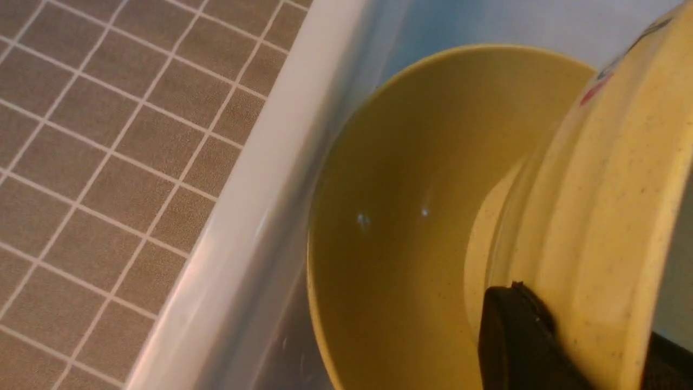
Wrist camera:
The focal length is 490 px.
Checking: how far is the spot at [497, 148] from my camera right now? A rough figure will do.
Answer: 28 cm
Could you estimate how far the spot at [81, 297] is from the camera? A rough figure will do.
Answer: 28 cm
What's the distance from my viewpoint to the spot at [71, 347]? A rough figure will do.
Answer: 28 cm
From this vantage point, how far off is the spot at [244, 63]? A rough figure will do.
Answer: 34 cm
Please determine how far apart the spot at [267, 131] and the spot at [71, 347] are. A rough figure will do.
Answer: 19 cm
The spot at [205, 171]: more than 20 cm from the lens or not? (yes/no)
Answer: yes
